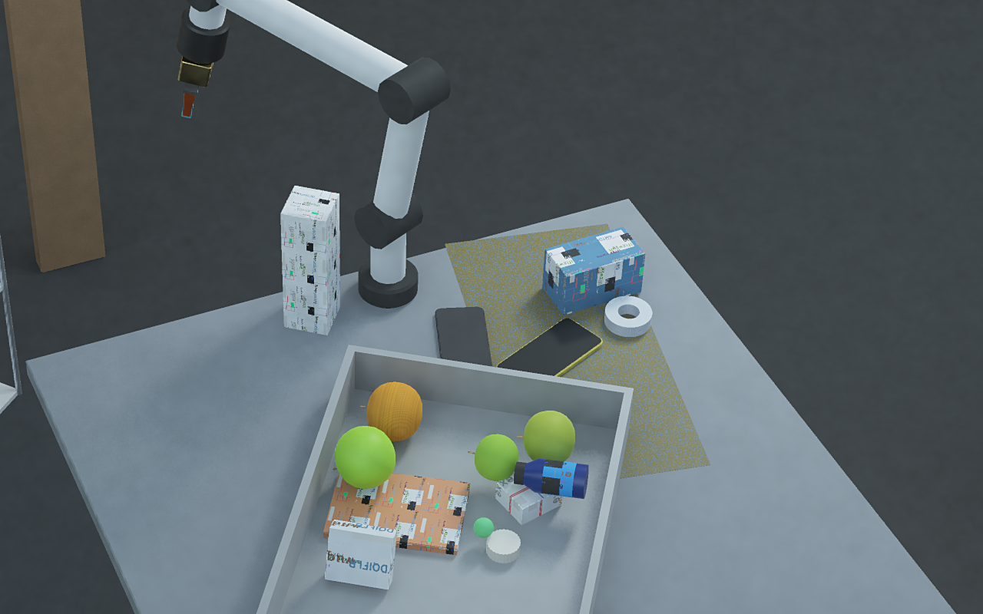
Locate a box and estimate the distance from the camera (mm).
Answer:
[310, 259], 3199 mm

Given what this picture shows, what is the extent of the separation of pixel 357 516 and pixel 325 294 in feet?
1.24

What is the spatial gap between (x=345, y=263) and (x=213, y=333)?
4.609 ft

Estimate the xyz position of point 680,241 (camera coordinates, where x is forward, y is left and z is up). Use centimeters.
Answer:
(477.2, -39.5, 13.7)

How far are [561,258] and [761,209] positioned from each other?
161.9 centimetres

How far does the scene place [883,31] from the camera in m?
5.38

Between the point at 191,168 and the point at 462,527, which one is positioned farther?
the point at 191,168

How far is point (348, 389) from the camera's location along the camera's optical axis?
3.15m

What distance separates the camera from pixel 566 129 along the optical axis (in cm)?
504.6

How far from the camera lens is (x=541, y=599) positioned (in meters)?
2.93

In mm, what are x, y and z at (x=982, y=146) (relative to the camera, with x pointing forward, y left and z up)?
(5057, -1089, 357)

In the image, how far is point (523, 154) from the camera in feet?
16.31

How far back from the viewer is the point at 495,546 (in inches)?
116.87

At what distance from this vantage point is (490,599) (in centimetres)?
292.2

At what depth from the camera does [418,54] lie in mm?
5238

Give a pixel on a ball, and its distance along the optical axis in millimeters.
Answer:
(483,527), 2965 millimeters

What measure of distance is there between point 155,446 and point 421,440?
363mm

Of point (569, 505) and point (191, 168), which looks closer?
point (569, 505)

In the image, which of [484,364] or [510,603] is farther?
[484,364]
